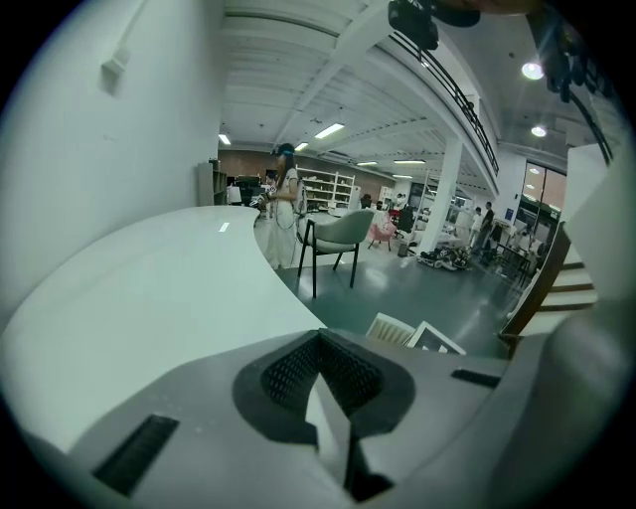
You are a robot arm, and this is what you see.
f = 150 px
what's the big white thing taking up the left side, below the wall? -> It's a white table with a smooth, shiny top.
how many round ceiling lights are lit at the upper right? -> There are two round lights lit there.
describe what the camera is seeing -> A fisheye view over a gripper's jaws shows a large open workspace with a white table on the left, a chair, shelves, a few people in the background and a railed upper level.
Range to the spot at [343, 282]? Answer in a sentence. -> The camera depth at the spot at [343, 282] is 153 centimetres.
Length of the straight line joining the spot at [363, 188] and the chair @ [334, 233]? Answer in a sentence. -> As the crow flies, the spot at [363, 188] to the chair @ [334, 233] is 477 centimetres.
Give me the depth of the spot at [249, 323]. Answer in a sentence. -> The image puts the spot at [249, 323] at a depth of 14 centimetres.
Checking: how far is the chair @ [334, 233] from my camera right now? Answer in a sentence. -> The chair @ [334, 233] appears at a camera distance of 103 centimetres.
